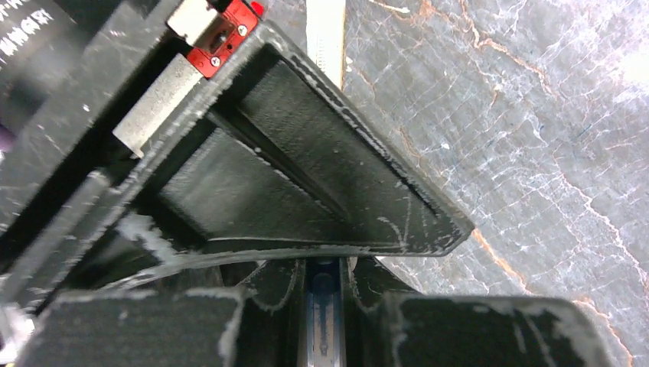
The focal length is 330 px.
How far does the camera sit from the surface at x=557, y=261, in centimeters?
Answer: 26.8 cm
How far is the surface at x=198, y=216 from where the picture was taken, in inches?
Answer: 3.6 in
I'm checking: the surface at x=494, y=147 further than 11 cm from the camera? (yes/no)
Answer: Yes
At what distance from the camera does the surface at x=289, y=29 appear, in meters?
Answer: 0.302 m
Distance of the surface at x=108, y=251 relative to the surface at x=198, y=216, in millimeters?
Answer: 25 mm
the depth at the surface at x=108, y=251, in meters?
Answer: 0.088 m
